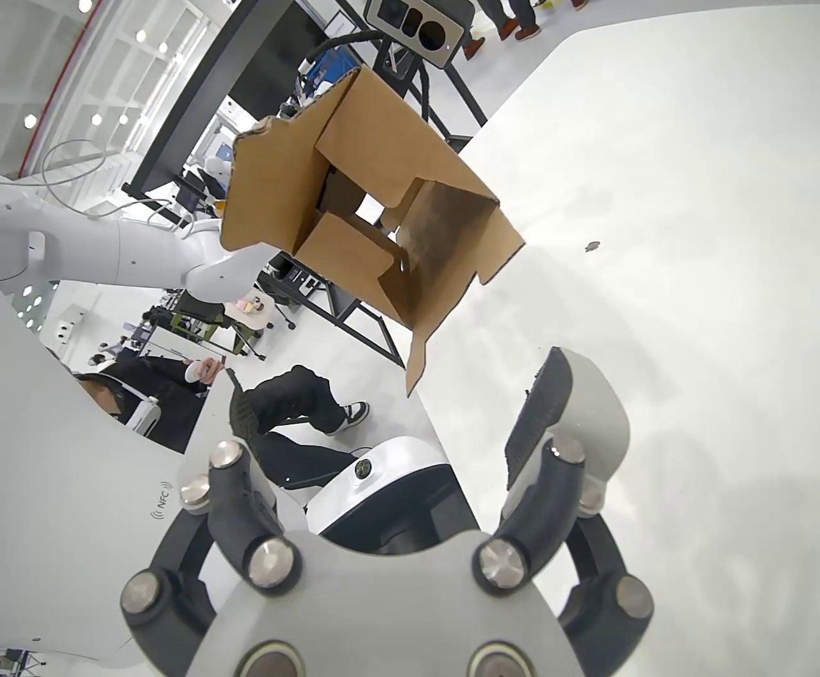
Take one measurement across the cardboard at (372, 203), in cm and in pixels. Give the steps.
True span ≈ 7.7 cm
Edge pixels: (317, 273), (432, 128)
Apparent span = sqrt((432 - 317)^2 + (273 - 128)^2) = 185 px
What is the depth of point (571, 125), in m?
0.408
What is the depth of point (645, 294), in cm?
24.6
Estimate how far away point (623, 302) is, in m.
0.257
